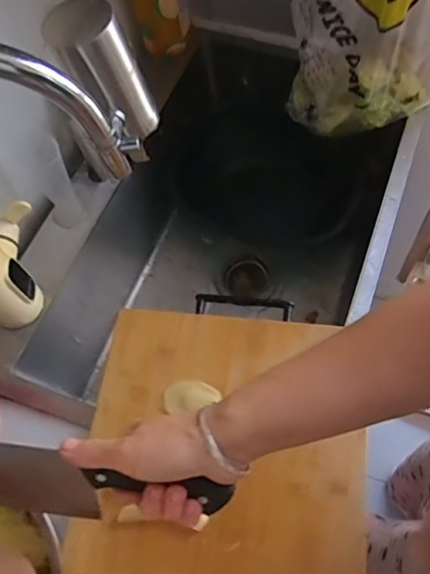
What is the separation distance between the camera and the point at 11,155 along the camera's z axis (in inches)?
25.37

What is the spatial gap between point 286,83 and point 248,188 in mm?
227

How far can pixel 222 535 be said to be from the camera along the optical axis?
0.506 metres

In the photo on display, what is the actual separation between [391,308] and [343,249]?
2.261 ft

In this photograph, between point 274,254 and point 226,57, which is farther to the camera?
point 274,254

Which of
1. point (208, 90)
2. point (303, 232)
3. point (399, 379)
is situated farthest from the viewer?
point (303, 232)

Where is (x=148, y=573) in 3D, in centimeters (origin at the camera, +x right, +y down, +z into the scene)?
(-6.2, 28.0, 50.1)

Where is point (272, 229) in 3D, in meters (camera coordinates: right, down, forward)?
(0.125, -0.120, 1.038)

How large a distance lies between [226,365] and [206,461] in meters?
0.221

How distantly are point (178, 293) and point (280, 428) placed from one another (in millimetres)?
534

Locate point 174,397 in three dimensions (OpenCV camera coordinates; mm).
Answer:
(-41, 121, 556)

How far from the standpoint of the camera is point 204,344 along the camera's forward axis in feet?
1.934

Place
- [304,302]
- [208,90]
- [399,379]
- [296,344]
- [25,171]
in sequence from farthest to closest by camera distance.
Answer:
[208,90]
[304,302]
[25,171]
[296,344]
[399,379]

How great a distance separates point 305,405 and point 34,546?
337 millimetres

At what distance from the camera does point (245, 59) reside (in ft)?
2.776

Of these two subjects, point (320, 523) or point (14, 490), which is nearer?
point (14, 490)

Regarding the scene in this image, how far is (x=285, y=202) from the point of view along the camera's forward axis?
100.0 cm

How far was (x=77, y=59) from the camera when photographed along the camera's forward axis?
38.6cm

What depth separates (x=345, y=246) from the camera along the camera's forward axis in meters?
1.007

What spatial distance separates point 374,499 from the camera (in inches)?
53.19

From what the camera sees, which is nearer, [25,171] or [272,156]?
[25,171]

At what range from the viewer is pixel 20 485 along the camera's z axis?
0.438 meters

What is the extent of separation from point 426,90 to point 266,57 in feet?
0.904
